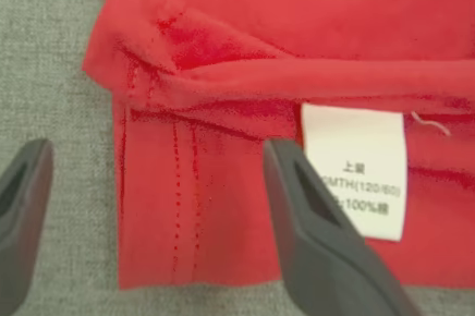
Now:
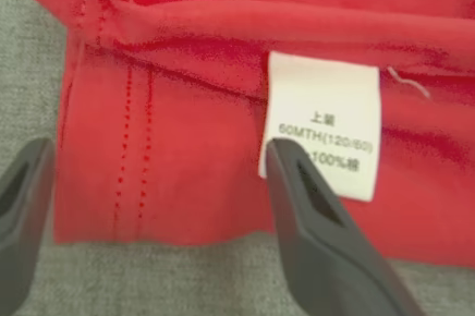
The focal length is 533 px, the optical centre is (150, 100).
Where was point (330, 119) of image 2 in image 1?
[361, 167]
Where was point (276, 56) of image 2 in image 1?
[308, 107]
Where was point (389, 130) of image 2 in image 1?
[413, 169]
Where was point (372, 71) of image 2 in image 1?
[396, 116]
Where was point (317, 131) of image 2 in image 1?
[349, 179]
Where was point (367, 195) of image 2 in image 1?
[396, 235]
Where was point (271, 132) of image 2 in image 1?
hidden
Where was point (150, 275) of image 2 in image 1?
[203, 310]
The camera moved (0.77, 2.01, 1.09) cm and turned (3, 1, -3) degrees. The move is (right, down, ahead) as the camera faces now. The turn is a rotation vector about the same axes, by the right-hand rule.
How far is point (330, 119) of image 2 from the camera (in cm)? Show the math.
Same point in image 1: (361, 167)
Lens distortion: small
Without the rotation = (361, 167) rotated by (-3, -1, 3) degrees = (348, 206)
Shift in y = 206 − 119 = 87 px
Pixels from centre = 206 − 100 = 106 px
Depth = (focal length × move down − pixels from centre × move ahead) / shift = (533 × 2.01 − 106 × 1.09) / 87 = (1071.33 − 115.54) / 87 = 955.79 / 87 = 11.0 cm
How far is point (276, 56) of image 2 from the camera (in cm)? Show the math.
Same point in image 1: (308, 107)
Lens distortion: small
Without the rotation = (308, 107) rotated by (-3, -1, 3) degrees = (297, 143)
Shift in y = 143 − 56 = 87 px
Pixels from centre = 143 − 100 = 43 px
Depth = (focal length × move down − pixels from centre × move ahead) / shift = (533 × 2.01 − 43 × 1.09) / 87 = (1071.33 − 46.87) / 87 = 1024.46 / 87 = 11.8 cm
